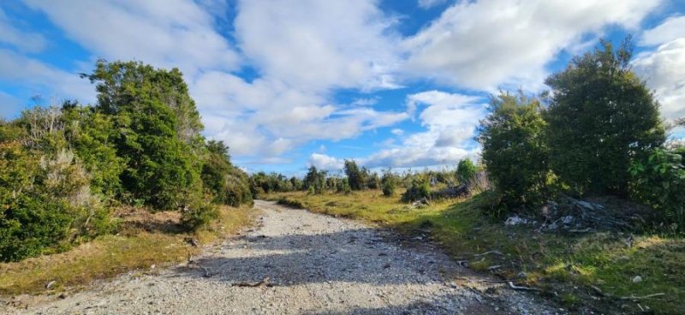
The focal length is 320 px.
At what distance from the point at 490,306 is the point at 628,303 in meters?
2.06

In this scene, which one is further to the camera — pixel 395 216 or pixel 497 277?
pixel 395 216

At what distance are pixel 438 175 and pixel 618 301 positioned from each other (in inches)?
1099

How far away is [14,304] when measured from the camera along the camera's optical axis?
672 cm

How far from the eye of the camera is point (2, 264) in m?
8.29

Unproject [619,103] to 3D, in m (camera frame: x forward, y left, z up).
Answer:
(8.73, -7.49, 1.47)

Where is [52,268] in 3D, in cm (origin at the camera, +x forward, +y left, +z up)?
(857, 770, -295)

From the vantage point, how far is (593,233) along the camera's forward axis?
786 cm

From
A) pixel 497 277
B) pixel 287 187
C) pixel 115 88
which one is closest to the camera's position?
pixel 497 277

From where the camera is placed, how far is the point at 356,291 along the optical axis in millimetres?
6484

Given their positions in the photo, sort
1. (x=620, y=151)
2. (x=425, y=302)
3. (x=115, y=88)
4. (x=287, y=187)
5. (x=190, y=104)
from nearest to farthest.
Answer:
(x=425, y=302), (x=620, y=151), (x=115, y=88), (x=190, y=104), (x=287, y=187)

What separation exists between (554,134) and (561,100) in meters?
1.12

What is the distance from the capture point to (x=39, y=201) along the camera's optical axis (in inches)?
358

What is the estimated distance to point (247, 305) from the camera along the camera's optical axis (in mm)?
5996

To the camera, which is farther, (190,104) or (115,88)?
(190,104)

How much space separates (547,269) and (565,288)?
0.83 m

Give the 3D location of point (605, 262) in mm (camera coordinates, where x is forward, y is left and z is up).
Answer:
(6496, -5301, -2112)

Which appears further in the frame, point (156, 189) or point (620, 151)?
point (156, 189)

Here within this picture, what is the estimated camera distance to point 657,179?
758cm

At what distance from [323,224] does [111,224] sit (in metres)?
8.82

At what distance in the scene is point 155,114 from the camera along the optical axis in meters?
17.3

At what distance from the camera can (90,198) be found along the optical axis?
10.7m

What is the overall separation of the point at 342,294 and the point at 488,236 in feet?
19.7
